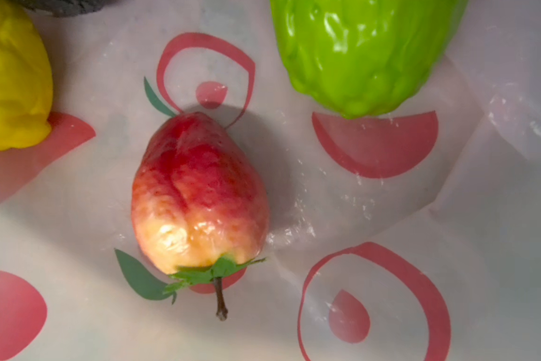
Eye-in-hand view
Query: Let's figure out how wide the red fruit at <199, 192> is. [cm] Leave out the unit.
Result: 5.5
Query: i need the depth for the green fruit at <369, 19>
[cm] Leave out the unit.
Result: 9.5
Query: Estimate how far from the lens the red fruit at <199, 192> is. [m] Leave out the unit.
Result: 0.127
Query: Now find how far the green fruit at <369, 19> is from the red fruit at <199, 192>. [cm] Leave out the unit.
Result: 8.1
